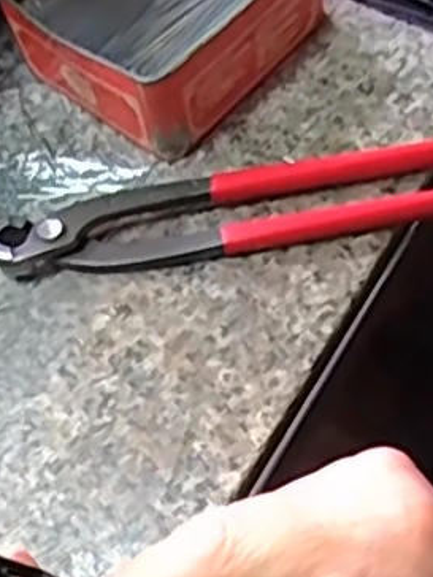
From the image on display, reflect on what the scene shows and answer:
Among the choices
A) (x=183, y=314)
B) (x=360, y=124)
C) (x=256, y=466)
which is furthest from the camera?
(x=360, y=124)

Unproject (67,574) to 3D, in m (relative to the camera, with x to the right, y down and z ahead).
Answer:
(-0.055, 0.104, 0.326)

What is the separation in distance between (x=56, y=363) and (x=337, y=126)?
0.164m

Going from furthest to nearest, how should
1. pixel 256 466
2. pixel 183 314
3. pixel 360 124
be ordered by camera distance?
pixel 360 124, pixel 183 314, pixel 256 466

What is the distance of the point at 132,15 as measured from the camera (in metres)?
0.434

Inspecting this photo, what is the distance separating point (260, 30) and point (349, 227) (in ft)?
0.317

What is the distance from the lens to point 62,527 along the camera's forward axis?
337 mm

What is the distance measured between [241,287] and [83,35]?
0.134 metres

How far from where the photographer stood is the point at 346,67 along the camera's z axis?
1.430ft

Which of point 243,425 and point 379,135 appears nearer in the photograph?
point 243,425

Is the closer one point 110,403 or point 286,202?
point 110,403

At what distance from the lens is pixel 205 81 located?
399 mm

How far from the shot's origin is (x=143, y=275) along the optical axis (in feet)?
1.276

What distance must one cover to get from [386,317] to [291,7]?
0.578 metres

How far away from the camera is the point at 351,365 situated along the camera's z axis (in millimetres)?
970

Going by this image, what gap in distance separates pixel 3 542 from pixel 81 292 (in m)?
0.109

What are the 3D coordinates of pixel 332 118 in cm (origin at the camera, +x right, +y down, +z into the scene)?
(5.3, -7.6, 42.1)

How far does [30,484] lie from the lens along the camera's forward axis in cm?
34.7

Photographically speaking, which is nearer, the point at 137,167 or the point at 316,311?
the point at 316,311

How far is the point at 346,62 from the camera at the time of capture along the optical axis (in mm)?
437

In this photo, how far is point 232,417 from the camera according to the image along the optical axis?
35.1cm

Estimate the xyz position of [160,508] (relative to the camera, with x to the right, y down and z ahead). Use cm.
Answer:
(-2.1, 8.2, 33.6)

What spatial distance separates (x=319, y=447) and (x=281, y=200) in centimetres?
59.5
